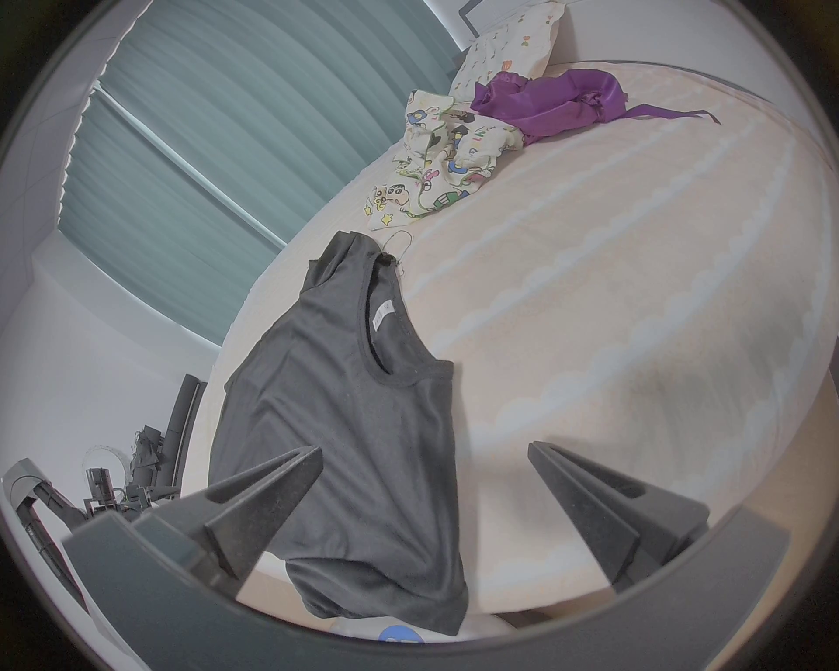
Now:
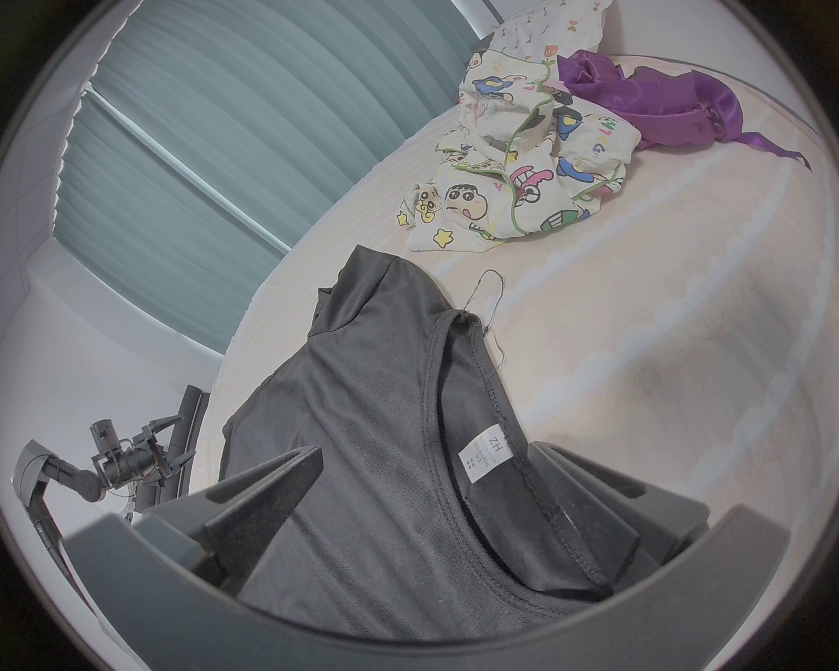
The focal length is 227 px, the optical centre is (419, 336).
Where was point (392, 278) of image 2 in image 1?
[356, 247]
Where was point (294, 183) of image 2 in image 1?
[289, 183]
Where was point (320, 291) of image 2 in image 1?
[310, 262]
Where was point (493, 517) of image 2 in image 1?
[383, 346]
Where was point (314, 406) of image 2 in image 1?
[300, 331]
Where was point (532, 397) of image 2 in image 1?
[411, 288]
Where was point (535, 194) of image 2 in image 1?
[429, 185]
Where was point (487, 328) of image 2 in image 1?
[398, 262]
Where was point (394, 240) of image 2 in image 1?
[362, 224]
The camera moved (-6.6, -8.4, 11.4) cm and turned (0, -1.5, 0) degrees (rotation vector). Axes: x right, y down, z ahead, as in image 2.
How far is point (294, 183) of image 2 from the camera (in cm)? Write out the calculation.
In image 1: (289, 183)
Lens distortion: too large to triangulate
Depth by eye ≈ 110.3 cm
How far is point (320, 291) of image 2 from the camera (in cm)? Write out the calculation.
In image 1: (310, 262)
Lens distortion: too large to triangulate
Depth by eye ≈ 31.6 cm
